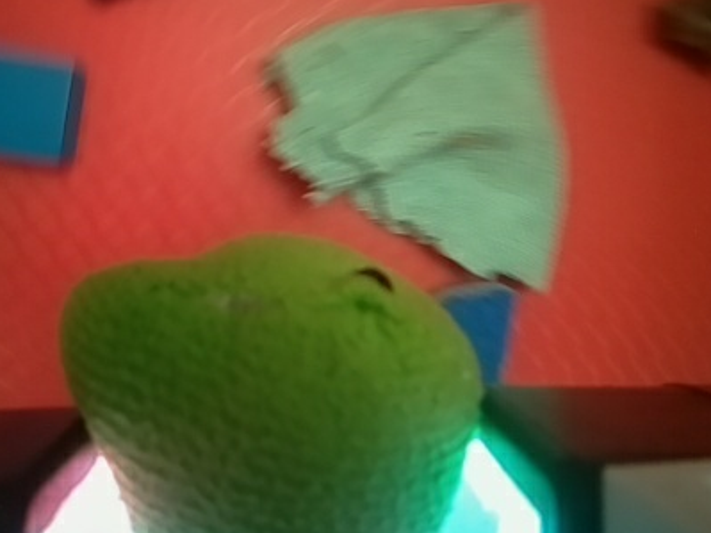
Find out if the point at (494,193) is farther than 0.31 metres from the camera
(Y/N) N
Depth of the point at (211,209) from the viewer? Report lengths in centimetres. 19.1 centimetres
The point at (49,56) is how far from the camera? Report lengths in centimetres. 16.9 centimetres
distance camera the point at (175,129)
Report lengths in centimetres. 18.3 centimetres
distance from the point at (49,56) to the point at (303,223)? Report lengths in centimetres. 9.9 centimetres
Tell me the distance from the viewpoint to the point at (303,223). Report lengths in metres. 0.198 metres
